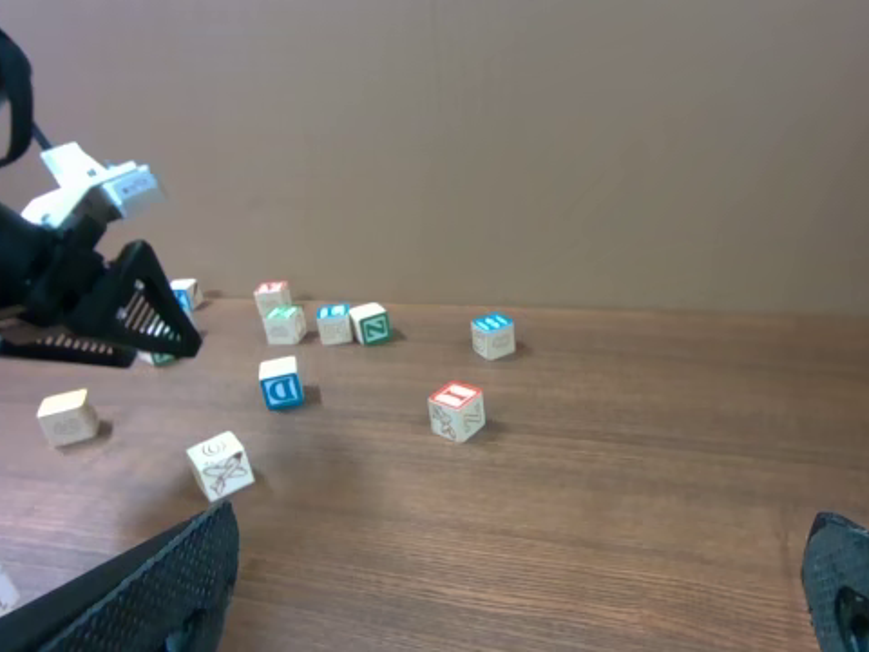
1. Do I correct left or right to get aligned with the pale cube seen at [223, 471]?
left
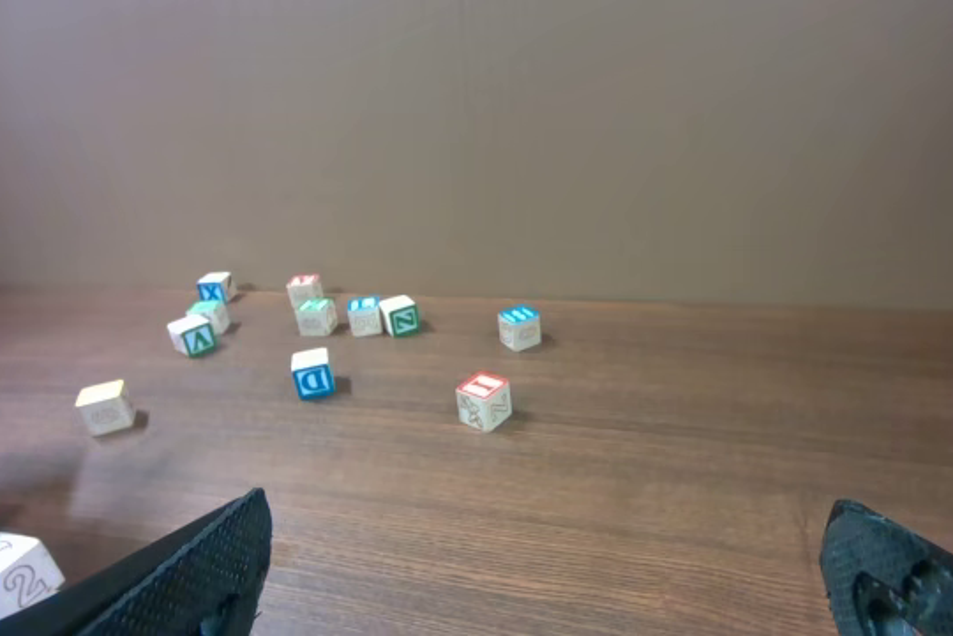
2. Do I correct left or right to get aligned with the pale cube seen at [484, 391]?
left
